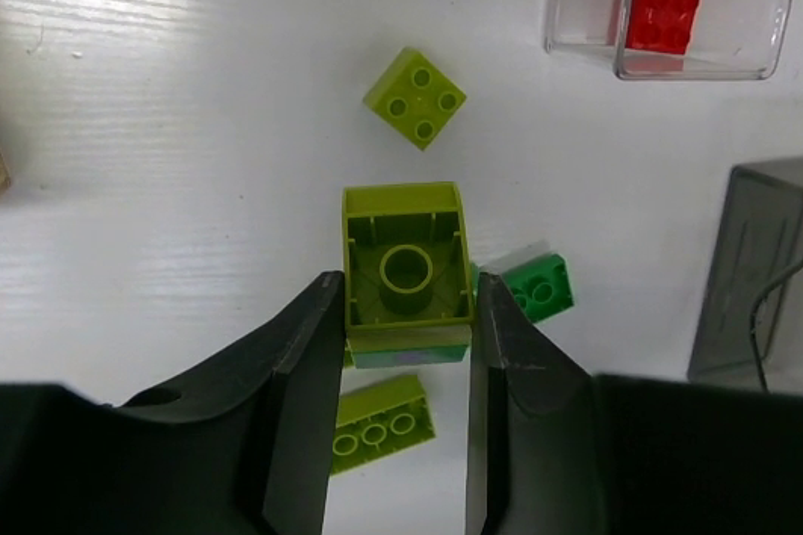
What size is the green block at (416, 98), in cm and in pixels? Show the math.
Physical size ≈ 3.4 cm
Edges: (385, 72), (446, 123)
Size in pixels = √((446 − 385)² + (123 − 72)²) = 80 px
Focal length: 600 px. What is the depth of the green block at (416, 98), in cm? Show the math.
Distance from the camera = focal length × physical size / size in pixels = 600 × 3.4 / 80 = 25.5 cm
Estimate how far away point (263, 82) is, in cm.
25.3
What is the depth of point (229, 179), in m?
0.263
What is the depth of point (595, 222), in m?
0.331
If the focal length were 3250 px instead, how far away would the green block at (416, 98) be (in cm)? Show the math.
Distance from the camera = focal length × physical size / size in pixels = 3250 × 3.4 / 80 = 138.1 cm
